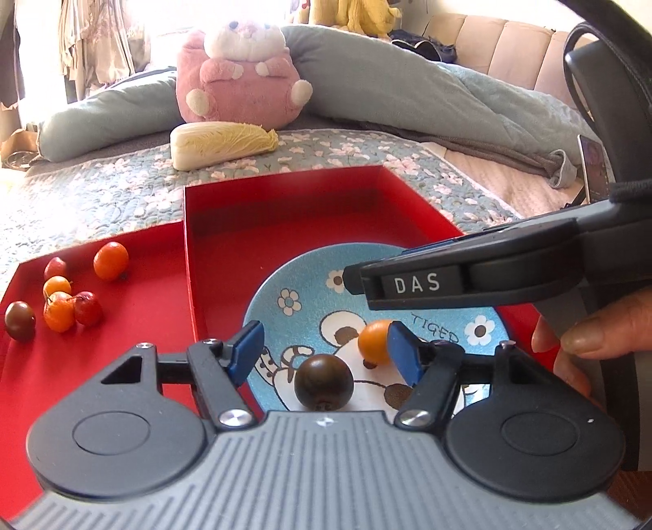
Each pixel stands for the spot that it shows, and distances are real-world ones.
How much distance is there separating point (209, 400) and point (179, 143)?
0.50 metres

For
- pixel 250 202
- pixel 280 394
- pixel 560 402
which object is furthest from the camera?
pixel 250 202

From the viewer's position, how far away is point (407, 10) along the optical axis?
1.71 metres

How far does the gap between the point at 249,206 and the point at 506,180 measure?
1.780 ft

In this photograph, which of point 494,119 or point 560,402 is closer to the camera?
point 560,402

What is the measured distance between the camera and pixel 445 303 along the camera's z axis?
0.328 ft

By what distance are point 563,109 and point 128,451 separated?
1182mm

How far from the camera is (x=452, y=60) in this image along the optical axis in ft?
4.68

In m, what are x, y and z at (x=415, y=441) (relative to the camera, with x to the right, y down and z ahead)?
(0.018, 0.037, 0.052)

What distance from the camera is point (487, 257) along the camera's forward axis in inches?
3.36

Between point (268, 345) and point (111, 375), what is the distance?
0.14m

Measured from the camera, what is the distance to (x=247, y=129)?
0.50m

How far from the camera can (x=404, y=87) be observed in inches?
26.58

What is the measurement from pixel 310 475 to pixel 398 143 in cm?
65.2

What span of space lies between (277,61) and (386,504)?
2.463 ft

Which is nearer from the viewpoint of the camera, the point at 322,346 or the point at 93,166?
the point at 322,346

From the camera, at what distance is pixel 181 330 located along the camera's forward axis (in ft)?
0.75

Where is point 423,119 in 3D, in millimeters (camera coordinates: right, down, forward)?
(240, -343, 685)

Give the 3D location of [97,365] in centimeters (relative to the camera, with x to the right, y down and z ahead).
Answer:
(-19.0, 8.9, 18.6)

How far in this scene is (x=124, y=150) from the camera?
0.57 m

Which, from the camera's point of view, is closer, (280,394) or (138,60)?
(280,394)

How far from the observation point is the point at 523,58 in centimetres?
105.2

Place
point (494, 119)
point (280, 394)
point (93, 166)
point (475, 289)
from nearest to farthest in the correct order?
point (475, 289) < point (280, 394) < point (93, 166) < point (494, 119)
